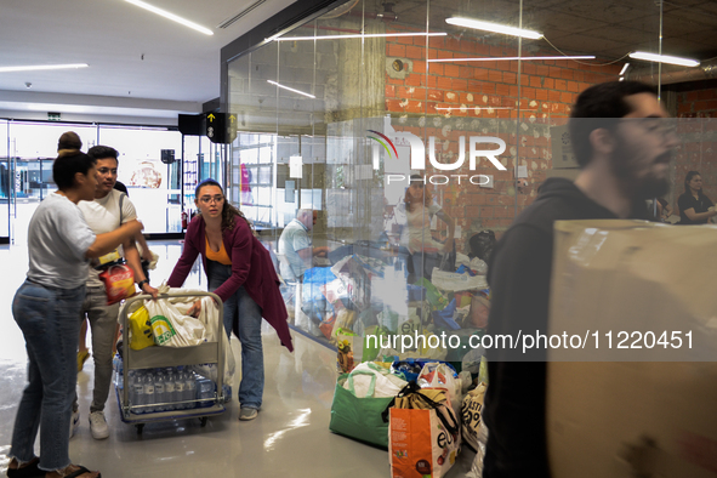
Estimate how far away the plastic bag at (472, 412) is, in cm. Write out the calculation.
Edge pixels: (482, 382), (473, 450)
Real size ≈ 37.4 cm
Size in pixels = √((482 - 473)² + (450 - 382)²) = 69 px
Focal length ≈ 600 px
Distance from the camera = focal length · real size / size in pixels = 600 · 37.4 / 69 = 325.2 cm
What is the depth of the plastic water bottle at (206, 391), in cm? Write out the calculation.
Edge pixels: (202, 376), (204, 407)
Real size ≈ 18.9 cm
Size in pixels = √((204 - 202)² + (407 - 376)²) = 31 px
Distance from the camera = focal length · real size / size in pixels = 600 · 18.9 / 31 = 365.8 cm
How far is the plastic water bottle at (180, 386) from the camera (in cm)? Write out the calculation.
Edge pixels: (177, 367), (178, 409)
Real size ≈ 25.0 cm
Size in pixels = √((178 - 177)² + (409 - 367)²) = 42 px
Distance from the camera = focal length · real size / size in pixels = 600 · 25.0 / 42 = 357.1 cm
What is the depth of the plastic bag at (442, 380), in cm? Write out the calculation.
Edge pixels: (420, 371), (461, 403)
Real size ≈ 30.3 cm
Size in pixels = √((461 - 420)² + (403 - 371)²) = 52 px
Distance from the camera = focal length · real size / size in pixels = 600 · 30.3 / 52 = 349.6 cm
